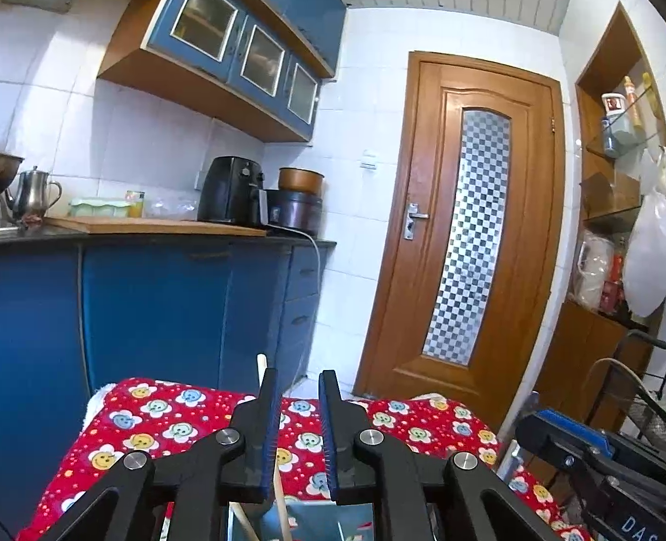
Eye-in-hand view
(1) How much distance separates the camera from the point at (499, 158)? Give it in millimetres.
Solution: Roughly 1272 millimetres.
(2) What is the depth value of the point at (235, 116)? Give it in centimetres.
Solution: That's 122.0 centimetres.
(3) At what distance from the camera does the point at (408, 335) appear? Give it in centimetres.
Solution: Its depth is about 147.2 centimetres.
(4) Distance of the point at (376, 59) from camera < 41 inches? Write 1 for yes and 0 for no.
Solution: 0
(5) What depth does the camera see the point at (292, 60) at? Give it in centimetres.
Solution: It's roughly 120.7 centimetres from the lens.
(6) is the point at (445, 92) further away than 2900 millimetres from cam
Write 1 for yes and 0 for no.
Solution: 0
